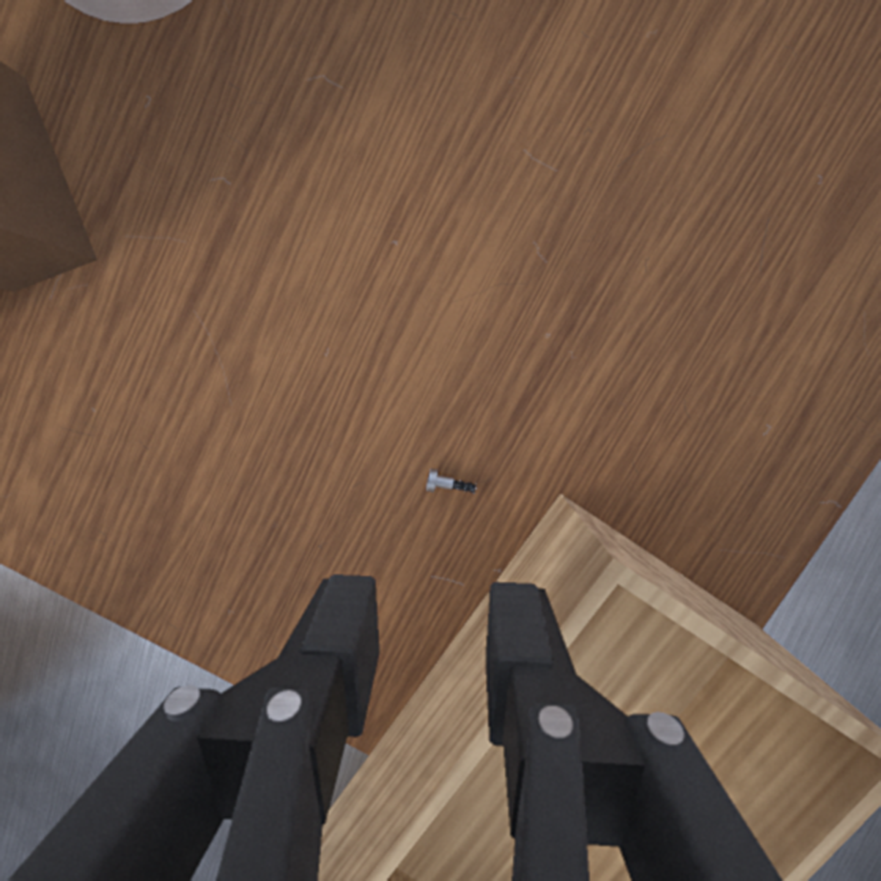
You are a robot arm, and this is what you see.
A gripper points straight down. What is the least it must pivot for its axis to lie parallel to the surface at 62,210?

0 degrees

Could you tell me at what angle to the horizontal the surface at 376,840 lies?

90 degrees

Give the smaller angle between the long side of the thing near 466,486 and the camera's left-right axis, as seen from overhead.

10 degrees

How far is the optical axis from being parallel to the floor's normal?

8 degrees

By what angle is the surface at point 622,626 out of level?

0 degrees

